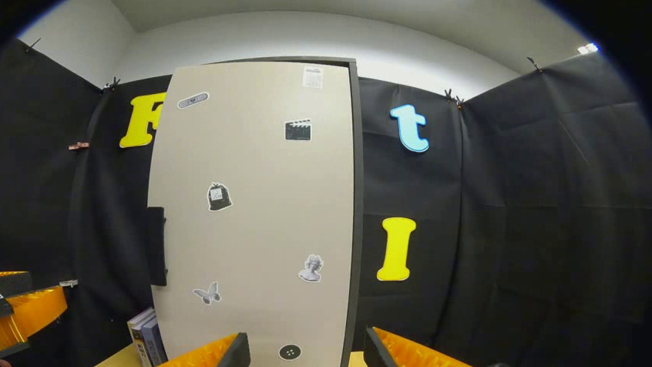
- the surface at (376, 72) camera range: 120.4 centimetres.
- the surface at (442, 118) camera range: 114.9 centimetres.
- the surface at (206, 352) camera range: 9.0 centimetres.
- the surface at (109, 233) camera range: 62.6 centimetres.
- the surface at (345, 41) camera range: 126.4 centimetres.
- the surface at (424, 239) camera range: 100.1 centimetres.
